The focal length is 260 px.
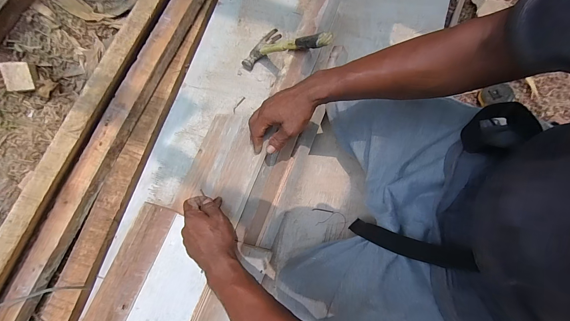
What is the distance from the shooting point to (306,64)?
0.548 meters

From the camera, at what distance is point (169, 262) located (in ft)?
1.672

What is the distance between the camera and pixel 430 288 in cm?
38.8

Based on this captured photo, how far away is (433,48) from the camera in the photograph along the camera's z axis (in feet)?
1.070

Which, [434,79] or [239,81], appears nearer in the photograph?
[434,79]

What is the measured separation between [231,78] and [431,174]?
0.511 m

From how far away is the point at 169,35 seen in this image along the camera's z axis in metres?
0.674

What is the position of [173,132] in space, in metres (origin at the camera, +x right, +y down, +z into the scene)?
(-0.269, -0.069, 0.649)

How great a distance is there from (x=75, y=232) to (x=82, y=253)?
5.0 cm

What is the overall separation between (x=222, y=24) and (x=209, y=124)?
0.281 metres

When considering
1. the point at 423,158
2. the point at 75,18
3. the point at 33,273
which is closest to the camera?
the point at 423,158

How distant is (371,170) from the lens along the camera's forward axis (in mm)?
532

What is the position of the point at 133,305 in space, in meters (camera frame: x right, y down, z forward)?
(-0.291, 0.279, 0.515)

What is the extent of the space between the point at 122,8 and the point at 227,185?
64.7 centimetres

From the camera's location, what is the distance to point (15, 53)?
70.2 centimetres

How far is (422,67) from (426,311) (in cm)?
34.2

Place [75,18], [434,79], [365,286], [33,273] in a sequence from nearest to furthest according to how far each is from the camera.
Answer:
[434,79], [365,286], [33,273], [75,18]

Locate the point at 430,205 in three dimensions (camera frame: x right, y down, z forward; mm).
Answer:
(257, 79, 461)

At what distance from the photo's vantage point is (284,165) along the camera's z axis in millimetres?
551

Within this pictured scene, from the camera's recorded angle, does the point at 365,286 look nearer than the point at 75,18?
Yes

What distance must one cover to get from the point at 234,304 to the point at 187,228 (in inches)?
5.43

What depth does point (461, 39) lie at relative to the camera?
309 mm

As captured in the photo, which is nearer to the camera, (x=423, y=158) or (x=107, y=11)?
(x=423, y=158)
